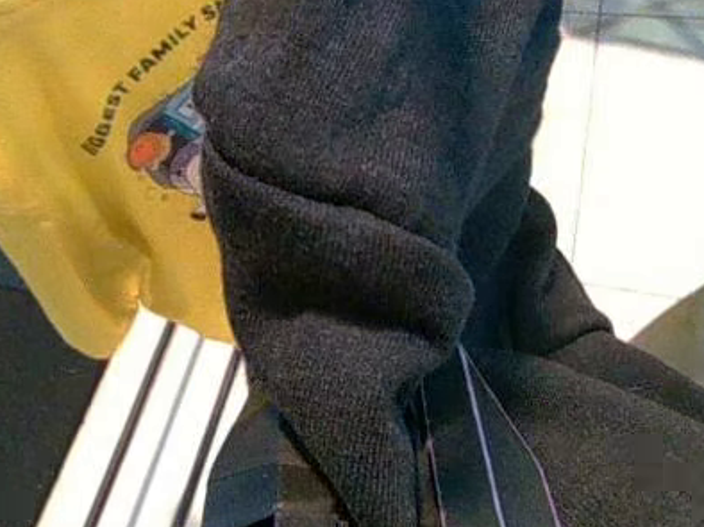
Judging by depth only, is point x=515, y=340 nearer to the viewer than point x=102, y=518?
yes
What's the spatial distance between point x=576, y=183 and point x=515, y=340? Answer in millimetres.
~1022 millimeters
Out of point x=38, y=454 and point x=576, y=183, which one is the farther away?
point x=576, y=183
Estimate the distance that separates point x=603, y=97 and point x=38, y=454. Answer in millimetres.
~1003 millimeters
